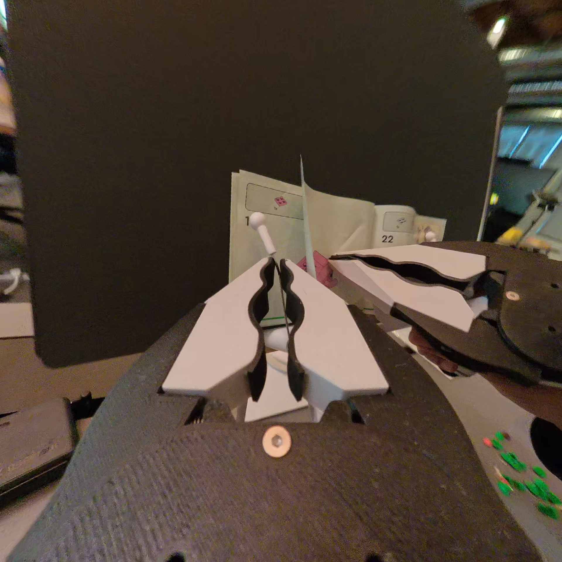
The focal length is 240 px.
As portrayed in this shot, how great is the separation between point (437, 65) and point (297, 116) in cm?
18.7

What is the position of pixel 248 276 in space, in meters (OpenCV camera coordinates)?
(-0.016, -0.002, 0.111)

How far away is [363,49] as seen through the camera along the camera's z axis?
167 mm

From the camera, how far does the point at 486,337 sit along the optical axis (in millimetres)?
129

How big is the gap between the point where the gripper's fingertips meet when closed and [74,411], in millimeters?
240

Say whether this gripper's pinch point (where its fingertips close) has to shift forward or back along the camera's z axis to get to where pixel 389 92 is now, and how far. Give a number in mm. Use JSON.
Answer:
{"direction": "forward", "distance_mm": 39}

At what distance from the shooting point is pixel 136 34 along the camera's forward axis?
94mm

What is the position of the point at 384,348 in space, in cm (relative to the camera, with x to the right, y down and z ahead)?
(3.4, 2.2, 7.6)

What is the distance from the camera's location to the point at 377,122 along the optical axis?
191 mm

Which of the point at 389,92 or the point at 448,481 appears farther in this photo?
the point at 389,92

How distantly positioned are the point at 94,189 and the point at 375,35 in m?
0.22

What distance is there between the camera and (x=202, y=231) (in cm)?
11.9

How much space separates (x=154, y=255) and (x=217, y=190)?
0.04 meters

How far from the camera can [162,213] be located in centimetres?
10.8

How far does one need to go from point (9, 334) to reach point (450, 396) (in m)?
0.59

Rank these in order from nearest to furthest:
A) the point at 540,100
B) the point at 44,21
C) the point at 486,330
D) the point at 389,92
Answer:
the point at 44,21, the point at 486,330, the point at 389,92, the point at 540,100

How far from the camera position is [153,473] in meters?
0.04

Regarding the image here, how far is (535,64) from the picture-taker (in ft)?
11.09

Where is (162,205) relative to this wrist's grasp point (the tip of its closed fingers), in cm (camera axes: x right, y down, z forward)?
(-5.4, -2.0, -4.5)

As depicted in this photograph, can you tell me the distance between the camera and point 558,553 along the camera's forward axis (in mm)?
225

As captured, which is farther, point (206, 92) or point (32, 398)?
point (32, 398)

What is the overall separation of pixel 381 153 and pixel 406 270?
0.342ft

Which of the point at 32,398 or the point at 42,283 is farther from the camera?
the point at 32,398

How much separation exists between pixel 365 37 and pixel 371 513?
24.9 centimetres

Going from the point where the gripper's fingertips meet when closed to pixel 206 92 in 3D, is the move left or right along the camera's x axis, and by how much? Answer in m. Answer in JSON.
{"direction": "left", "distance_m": 0.035}

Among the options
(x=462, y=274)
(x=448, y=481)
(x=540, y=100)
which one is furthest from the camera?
(x=540, y=100)

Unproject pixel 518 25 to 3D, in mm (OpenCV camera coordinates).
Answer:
(3317, -3567, 3293)
